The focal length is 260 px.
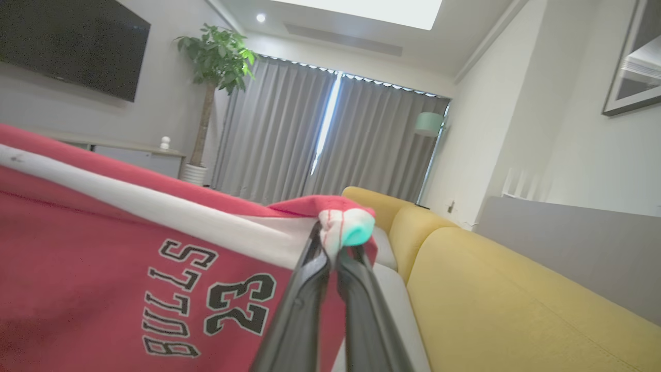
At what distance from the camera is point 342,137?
3458 mm

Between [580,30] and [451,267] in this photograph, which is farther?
[580,30]

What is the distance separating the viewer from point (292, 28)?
3171mm

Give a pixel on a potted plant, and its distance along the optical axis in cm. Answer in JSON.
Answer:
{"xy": [220, 51], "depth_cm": 269.9}

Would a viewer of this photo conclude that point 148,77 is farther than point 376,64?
No

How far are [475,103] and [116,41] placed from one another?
2.999 metres

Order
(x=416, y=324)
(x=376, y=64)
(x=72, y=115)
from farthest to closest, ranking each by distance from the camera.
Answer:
1. (x=376, y=64)
2. (x=72, y=115)
3. (x=416, y=324)

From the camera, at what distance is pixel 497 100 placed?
1.711 meters

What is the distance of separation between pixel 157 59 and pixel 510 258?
10.554ft

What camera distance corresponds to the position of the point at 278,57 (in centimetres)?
347.3

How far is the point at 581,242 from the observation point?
754mm

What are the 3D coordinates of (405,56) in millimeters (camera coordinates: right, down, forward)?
(895, -1814, 3039)

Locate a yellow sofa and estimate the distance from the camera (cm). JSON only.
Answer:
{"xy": [516, 290], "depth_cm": 55.3}

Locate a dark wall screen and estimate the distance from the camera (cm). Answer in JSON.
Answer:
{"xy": [67, 46], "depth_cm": 164.9}

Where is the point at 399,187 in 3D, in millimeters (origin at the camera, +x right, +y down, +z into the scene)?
(919, -249, 3386)

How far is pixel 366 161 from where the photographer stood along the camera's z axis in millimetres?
3431

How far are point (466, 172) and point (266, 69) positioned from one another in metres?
3.021

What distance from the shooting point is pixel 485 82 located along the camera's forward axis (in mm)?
2075

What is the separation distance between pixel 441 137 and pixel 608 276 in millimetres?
2729

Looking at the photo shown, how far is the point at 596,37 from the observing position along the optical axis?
1.250 meters
